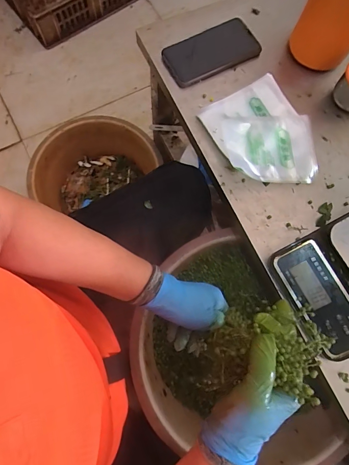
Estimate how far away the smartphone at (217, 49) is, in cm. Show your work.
Edge pixels: (168, 71), (252, 34)
Physical size across the view ≈ 15.1 cm
Size in the image = √((252 - 168)² + (71 - 34)²) = 92 px
Focal length ≈ 310 px
Distance = focal length · physical size / size in the image = 310 · 15.1 / 92 = 50.9 cm
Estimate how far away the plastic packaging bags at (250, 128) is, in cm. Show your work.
Edge pixels: (244, 87), (309, 183)
Physical size across the view ≈ 17.5 cm
Size in the image = √((309 - 244)² + (183 - 87)²) = 116 px
Distance = focal length · physical size / size in the image = 310 · 17.5 / 116 = 46.8 cm
